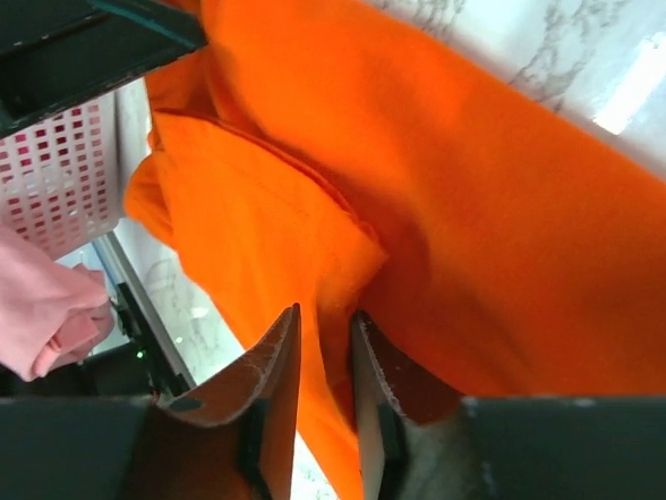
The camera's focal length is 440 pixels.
The basket at (56, 176) vs pixel (470, 68): is the first one nearer the camera?
no
Pick the nearer of pixel (657, 167) and the orange t-shirt at (446, 187).
pixel (657, 167)
How long would a straight line from the orange t-shirt at (446, 187) to pixel (470, 68) be (millimetres)?
31
At what distance from the camera does pixel (608, 295) appear (millimetres)?
99
Between pixel (49, 178) and pixel (221, 376), what's closest to the camera?
pixel (221, 376)
Tell me the distance from the viewpoint to pixel (232, 435). [millimetres]
62
Quick one: depth of pixel (381, 118) (millimetres)?
132
